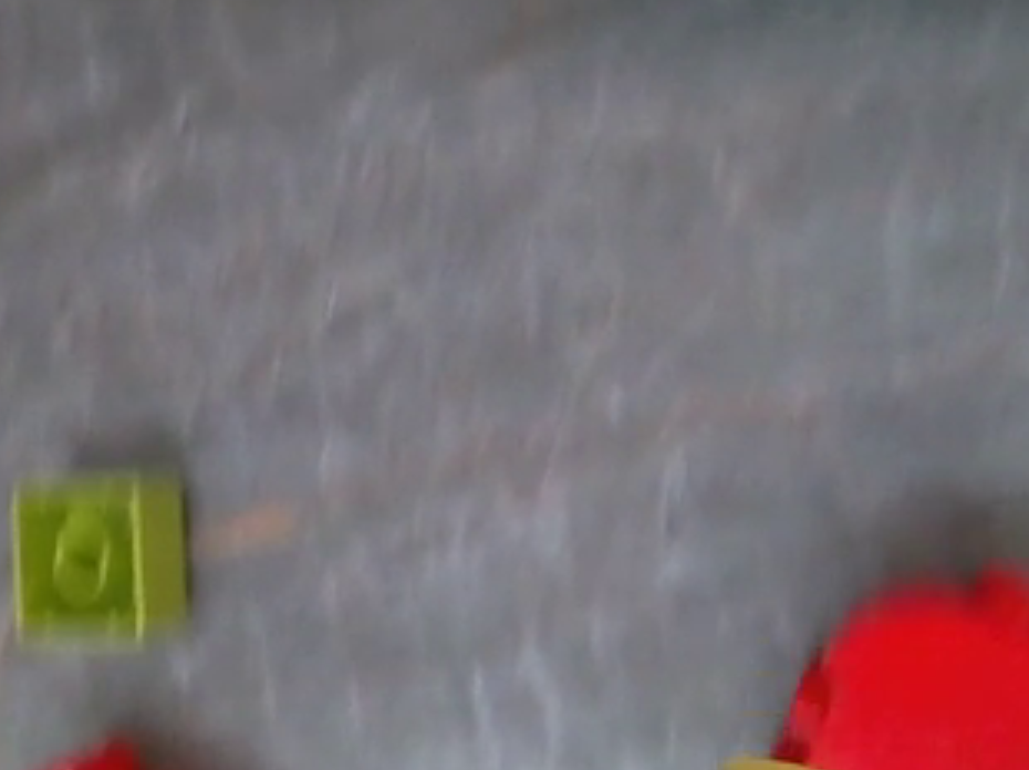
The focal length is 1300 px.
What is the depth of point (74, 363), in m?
0.30
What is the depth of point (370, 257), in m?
0.28
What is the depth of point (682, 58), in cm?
25.4
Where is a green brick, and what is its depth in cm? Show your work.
Pixel: (101, 536)
Opposite edges: (14, 559), (184, 559)
Size in the image = 184 − 14 = 170 px
Real size ≈ 3.7 cm
Depth = focal length × real size ÷ size in the image = 1300 × 3.7 ÷ 170 = 28.3 cm
